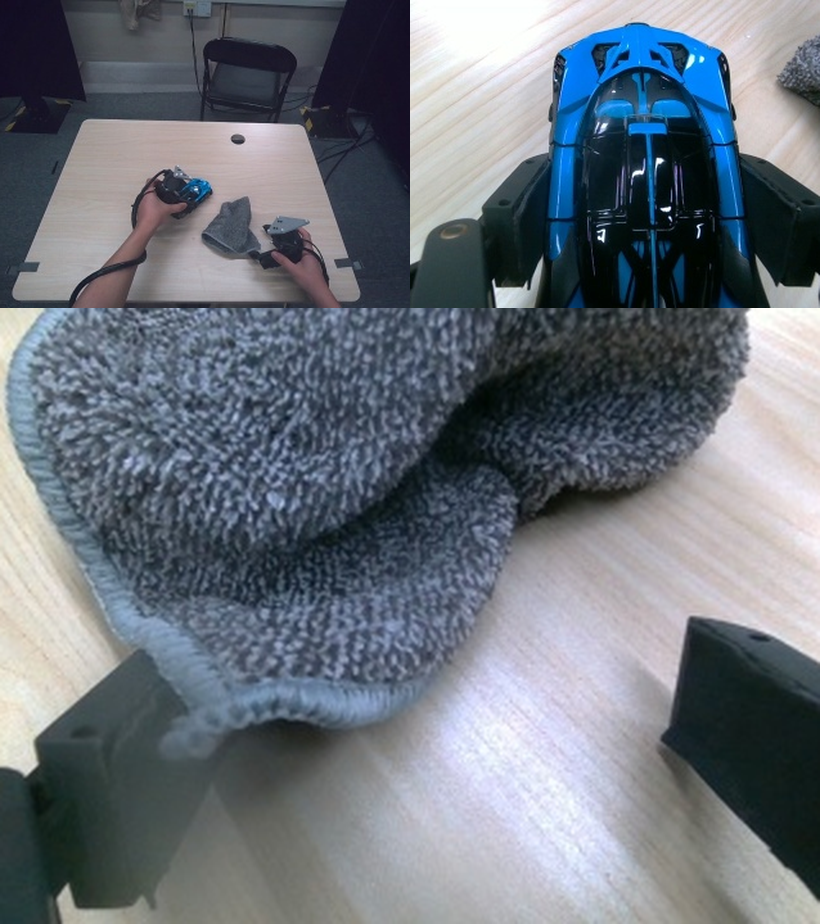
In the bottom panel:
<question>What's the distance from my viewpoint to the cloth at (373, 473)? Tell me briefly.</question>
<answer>Roughly 8.3 centimeters from the viewpoint.</answer>
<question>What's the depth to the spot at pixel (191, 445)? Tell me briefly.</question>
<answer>About 8.1 centimeters.</answer>
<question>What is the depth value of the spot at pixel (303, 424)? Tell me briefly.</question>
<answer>The spot at pixel (303, 424) sits about 8.2 centimeters away.</answer>
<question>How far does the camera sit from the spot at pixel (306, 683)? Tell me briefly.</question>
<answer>7.4 centimeters from the camera.</answer>
